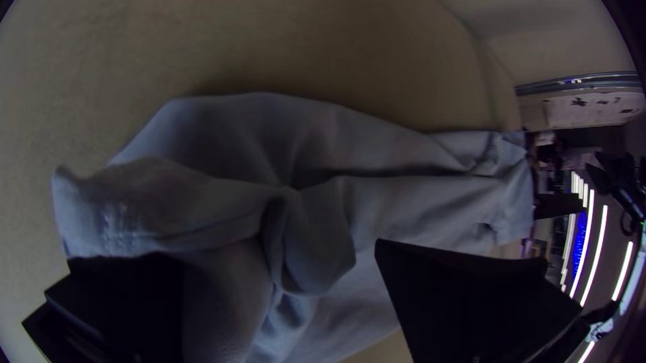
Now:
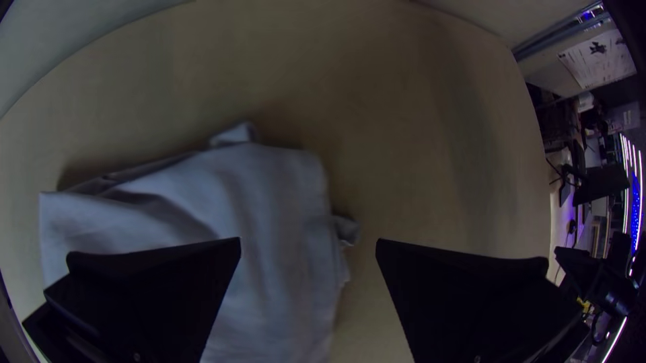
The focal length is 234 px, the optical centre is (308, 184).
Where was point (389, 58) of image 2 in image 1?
[473, 73]
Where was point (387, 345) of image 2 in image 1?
hidden
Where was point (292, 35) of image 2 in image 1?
[431, 27]
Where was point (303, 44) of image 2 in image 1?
[438, 38]
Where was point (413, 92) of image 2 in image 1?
[484, 103]
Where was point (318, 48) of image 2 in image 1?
[445, 47]
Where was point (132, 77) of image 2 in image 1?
out of view
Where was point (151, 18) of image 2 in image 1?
out of view
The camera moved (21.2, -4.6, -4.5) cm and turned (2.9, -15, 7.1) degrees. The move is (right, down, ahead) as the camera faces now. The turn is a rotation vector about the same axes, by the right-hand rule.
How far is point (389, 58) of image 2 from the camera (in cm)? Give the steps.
In image 1: (473, 73)
Lens distortion: too large to triangulate
Depth by eye: about 26.1 cm
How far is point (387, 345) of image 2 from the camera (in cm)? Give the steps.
In image 1: hidden, so can't triangulate
Depth by eye: about 22.4 cm
